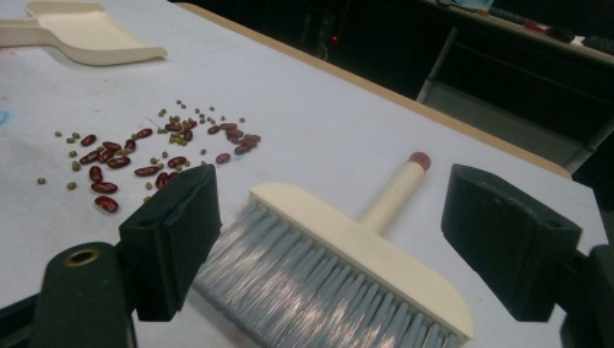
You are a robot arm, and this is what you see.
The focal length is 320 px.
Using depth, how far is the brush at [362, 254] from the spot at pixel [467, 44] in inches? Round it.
63 in

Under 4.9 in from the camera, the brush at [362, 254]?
No

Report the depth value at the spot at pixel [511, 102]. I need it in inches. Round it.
58 in

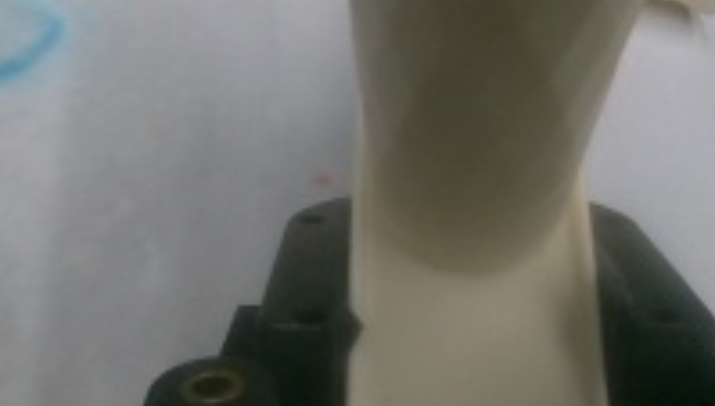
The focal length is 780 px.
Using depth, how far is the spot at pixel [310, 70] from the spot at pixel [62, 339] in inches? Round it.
3 in

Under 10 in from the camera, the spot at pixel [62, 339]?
Yes

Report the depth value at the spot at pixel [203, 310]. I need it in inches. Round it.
6 in

